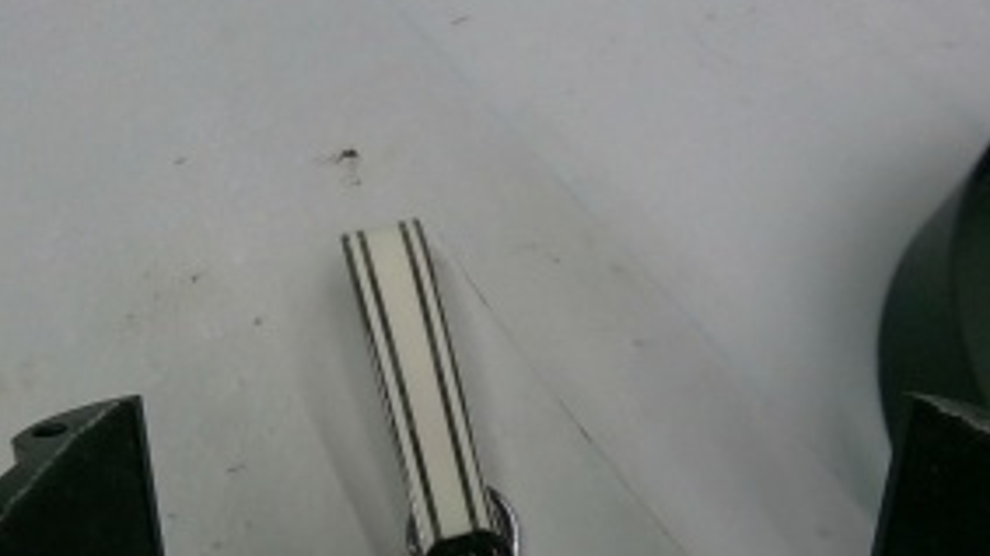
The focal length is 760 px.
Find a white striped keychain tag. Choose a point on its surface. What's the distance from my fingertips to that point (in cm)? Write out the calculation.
Where the fingertips would meet: at (493, 438), depth: about 11.2 cm
White striped keychain tag: at (463, 519), depth: about 14.0 cm
Forward = object depth - fingertip depth = 14.0 - 11.2 = 2.8 cm
Right of the fingertips: about -0.3 cm
Down from the fingertips: about 1.7 cm
Total distance = sqrt(forward^2 + right^2 + down^2) = sqrt(2.8^2 + (-0.3)^2 + 1.7^2) = 3.3 cm
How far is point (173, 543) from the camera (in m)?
0.15
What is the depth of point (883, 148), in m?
0.19
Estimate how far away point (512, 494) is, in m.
0.15
